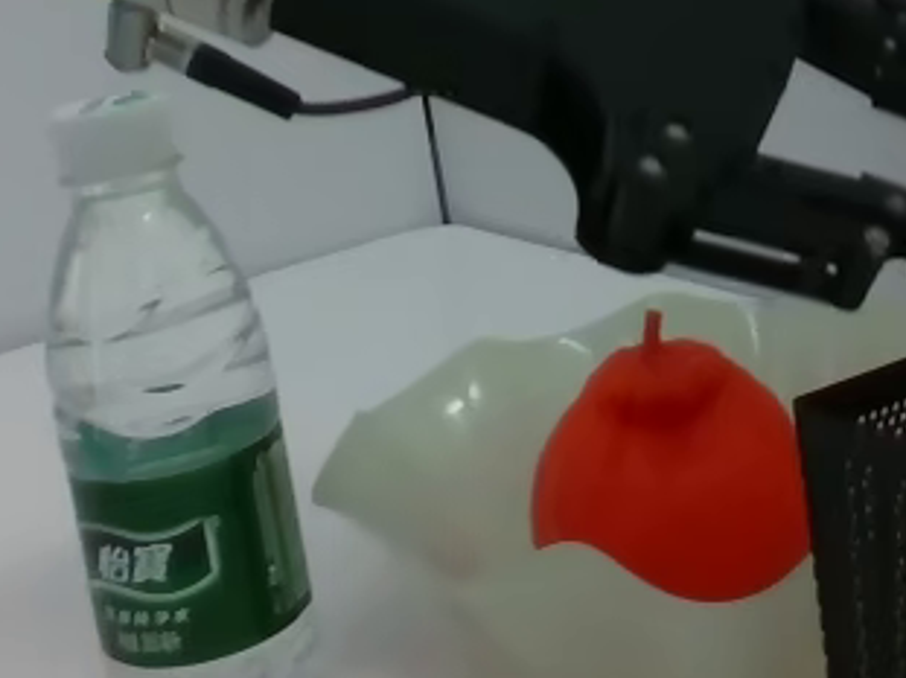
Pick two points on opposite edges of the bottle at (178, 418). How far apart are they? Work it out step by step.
Physical size ≈ 5.8 cm
Endpoints: (60, 439), (278, 401)
Size in pixels = √((278 - 60)² + (439 - 401)²) = 221 px
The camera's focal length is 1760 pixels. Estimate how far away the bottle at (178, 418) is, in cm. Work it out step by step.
Distance from the camera = focal length · physical size / size in pixels = 1760 · 5.8 / 221 = 46.2 cm
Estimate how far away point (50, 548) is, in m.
0.644
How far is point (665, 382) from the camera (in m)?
0.517
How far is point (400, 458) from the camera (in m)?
0.557
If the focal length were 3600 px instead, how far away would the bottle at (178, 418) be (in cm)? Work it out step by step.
Distance from the camera = focal length · physical size / size in pixels = 3600 · 5.8 / 221 = 94.5 cm
